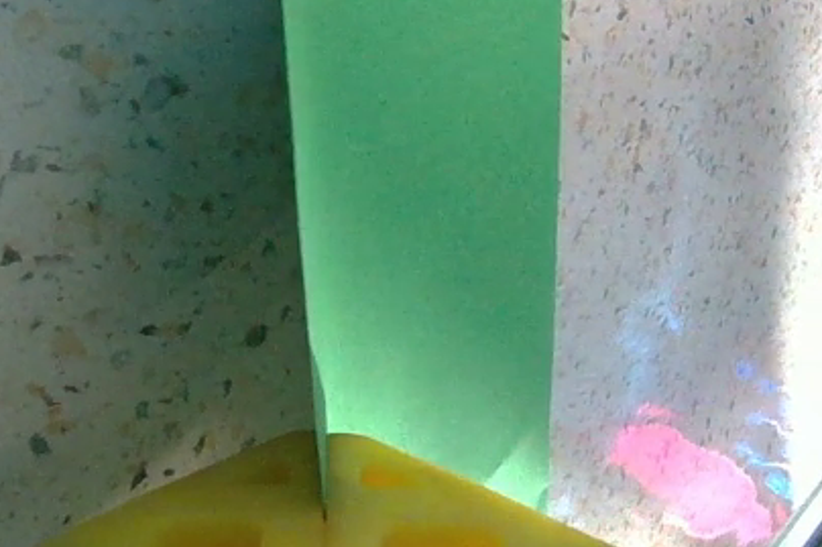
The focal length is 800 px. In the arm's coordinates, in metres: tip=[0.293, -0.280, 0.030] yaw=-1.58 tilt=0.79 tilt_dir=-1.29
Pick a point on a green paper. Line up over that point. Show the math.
Green paper: at (426, 169)
Going straight down, the gripper lands at: (225, 415)
Gap right in the picture ≈ 0.037 m
Gap up in the picture ≈ 0.029 m
Picture right, in the arm's axes = (cos(yaw), sin(yaw)) = (cos(-1.58), sin(-1.58)) = (-0.009, -1.000)
Picture up, in the arm's axes = (-sin(yaw), cos(yaw)) = (1.000, -0.009)
Move = gap right × picture right + gap up × picture up = 0.037 × (-0.009, -1.000) + 0.029 × (1.000, -0.009) = (0.029, -0.037) m
Goal = tip + move = (0.293, -0.280) + (0.029, -0.037) = (0.322, -0.317) m
Distance to move = √(0.029² + (-0.037)²) = 0.047 m
Lined up already (within 0.02 m)? 0.047 ≥ 0.02, so no
